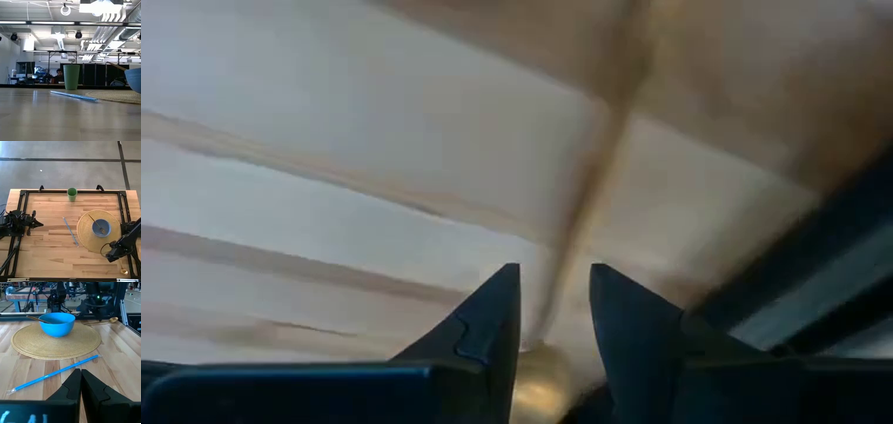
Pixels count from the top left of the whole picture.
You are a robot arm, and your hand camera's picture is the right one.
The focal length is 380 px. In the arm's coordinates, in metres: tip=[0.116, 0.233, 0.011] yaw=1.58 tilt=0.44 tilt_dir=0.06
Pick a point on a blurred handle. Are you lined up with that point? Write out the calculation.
Blurred handle: pixel (593, 202)
Spot straight below the gripper: (555, 212)
Gap right in the picture ≈ 0.012 m
Gap up in the picture ≈ 0.005 m
Picture right, in the arm's axes = (cos(yaw), sin(yaw)) = (cos(1.58), sin(1.58)) = (-0.009, 1.000)
Picture up, in the arm's axes = (-sin(yaw), cos(yaw)) = (-1.000, -0.009)
Move = gap right * picture right + gap up * picture up = 0.012 * (-0.009, 1.000) + 0.005 * (-1.000, -0.009) = (-0.005, 0.012) m
Target = tip + move = (0.116, 0.233) + (-0.005, 0.012) = (0.111, 0.245) m
Distance to move = sqrt((-0.005)^2 + 0.012^2) = 0.013 m
Lined up (within 0.02 m)? 0.013 < 0.02, so yes
